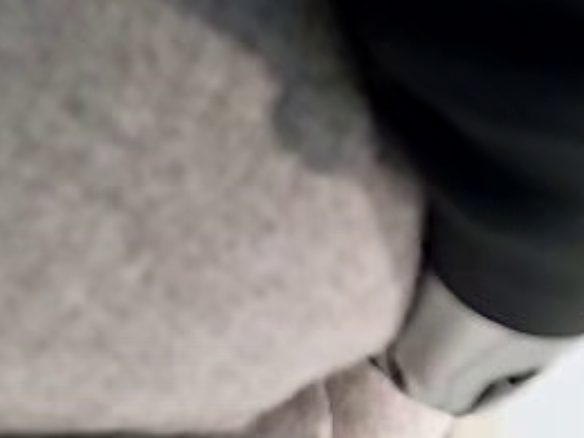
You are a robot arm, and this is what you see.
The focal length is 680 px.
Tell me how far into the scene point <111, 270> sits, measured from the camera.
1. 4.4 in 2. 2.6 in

2

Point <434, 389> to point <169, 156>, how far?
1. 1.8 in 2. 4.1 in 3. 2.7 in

1

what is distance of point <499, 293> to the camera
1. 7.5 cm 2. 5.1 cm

1

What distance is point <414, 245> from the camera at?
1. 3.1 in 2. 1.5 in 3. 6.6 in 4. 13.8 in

1

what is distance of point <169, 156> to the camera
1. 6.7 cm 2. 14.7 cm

1

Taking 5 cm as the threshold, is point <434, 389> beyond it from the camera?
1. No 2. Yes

2

